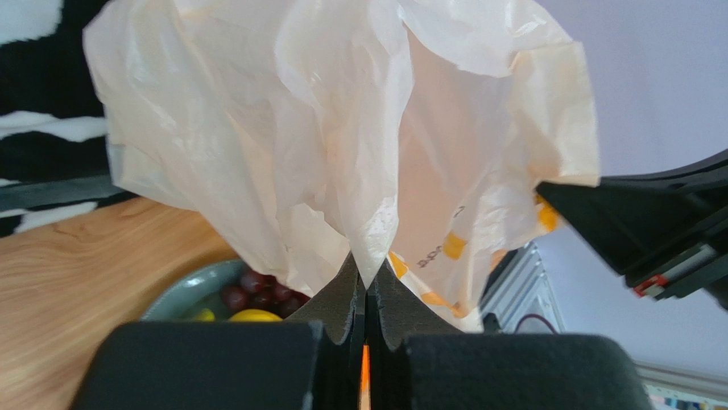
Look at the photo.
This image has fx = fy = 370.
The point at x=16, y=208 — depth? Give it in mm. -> 261
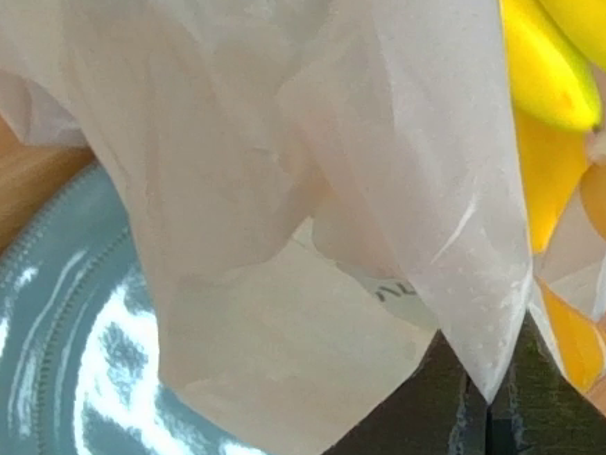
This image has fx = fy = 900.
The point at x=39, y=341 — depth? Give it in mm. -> 343
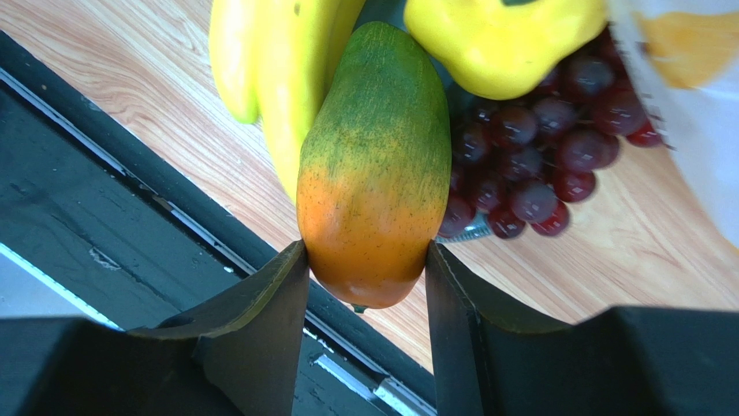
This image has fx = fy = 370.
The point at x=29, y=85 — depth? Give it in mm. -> 286
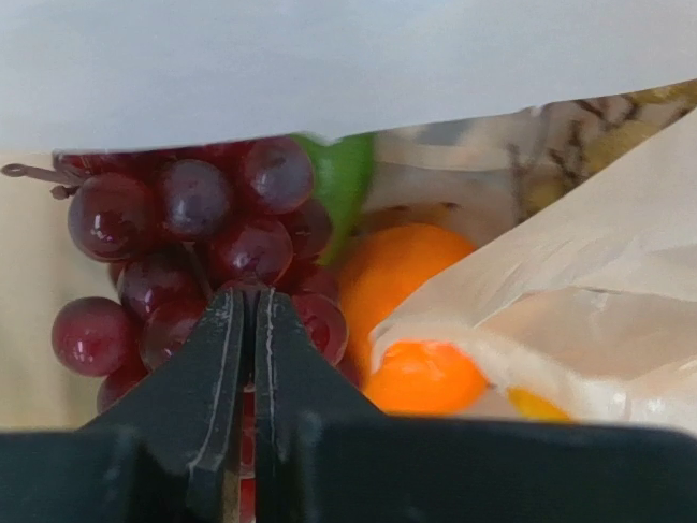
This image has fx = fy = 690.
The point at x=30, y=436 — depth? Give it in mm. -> 33
